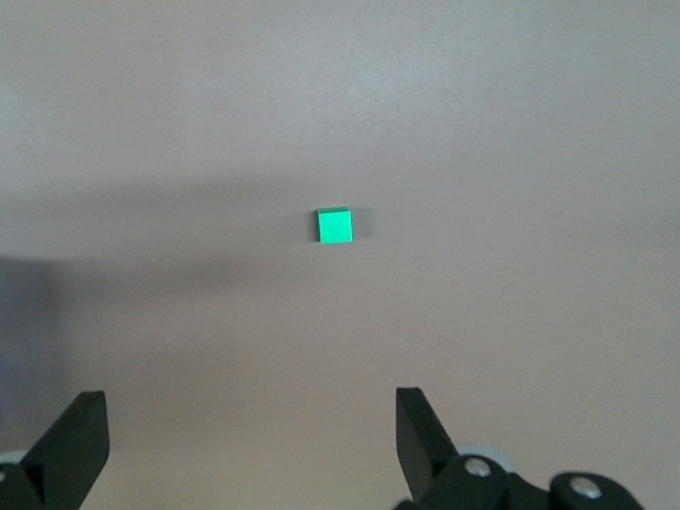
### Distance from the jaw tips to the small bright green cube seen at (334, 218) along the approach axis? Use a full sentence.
Along the gripper's pointing direction, the small bright green cube seen at (334, 218) lies ahead of the fingertips by 389 millimeters.

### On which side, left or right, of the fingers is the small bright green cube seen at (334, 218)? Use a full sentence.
For alignment with the small bright green cube seen at (334, 218), the direction of travel is right.

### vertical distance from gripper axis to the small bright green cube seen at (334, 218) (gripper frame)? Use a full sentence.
Measured in the wrist cam image, the small bright green cube seen at (334, 218)'s vertical distance from the end effector's aim line is 16 millimeters up.

